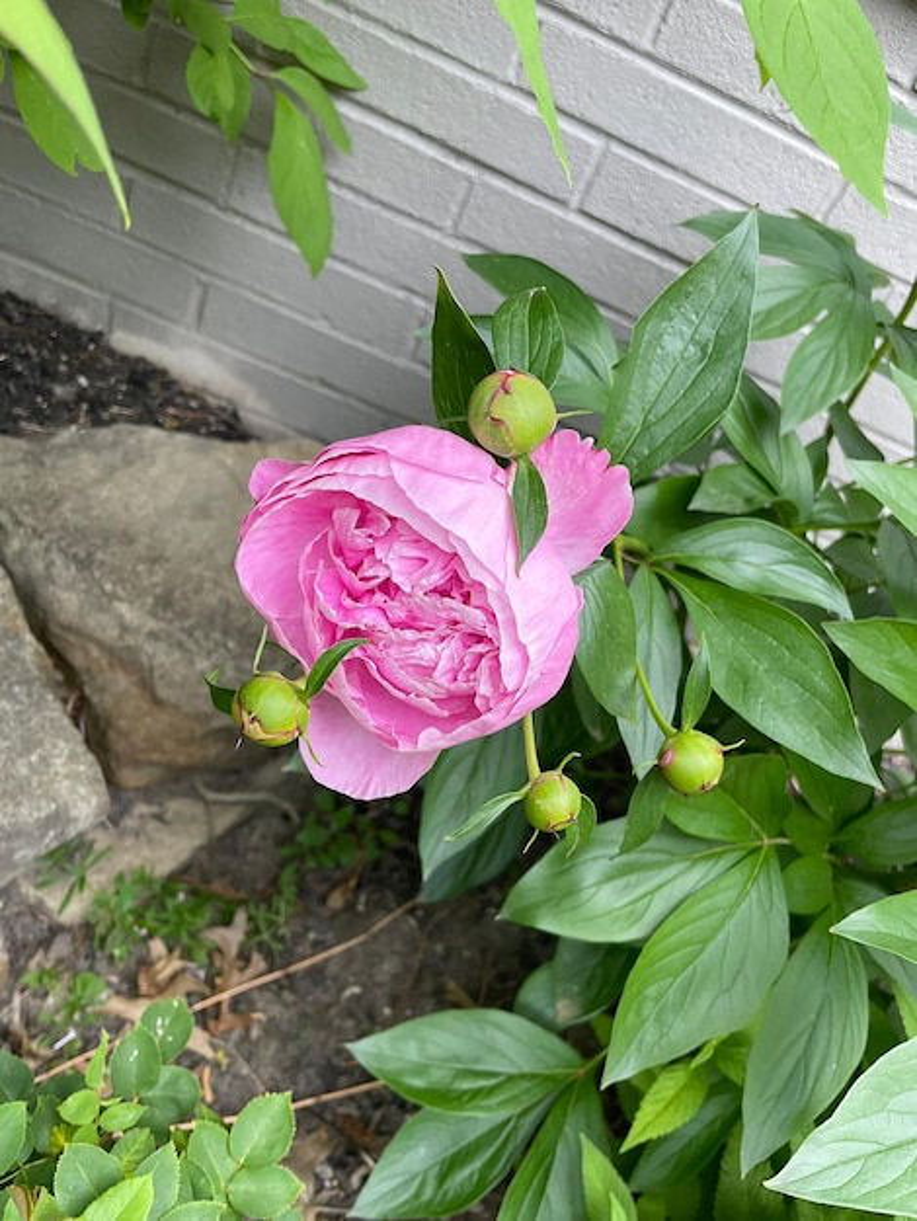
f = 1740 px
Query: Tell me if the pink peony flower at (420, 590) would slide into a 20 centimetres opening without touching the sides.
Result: yes
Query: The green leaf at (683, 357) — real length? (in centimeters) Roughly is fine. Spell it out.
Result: ten centimetres
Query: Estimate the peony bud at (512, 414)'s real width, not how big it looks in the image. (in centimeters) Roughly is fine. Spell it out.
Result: three centimetres
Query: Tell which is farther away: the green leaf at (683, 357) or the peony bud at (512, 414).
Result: the green leaf
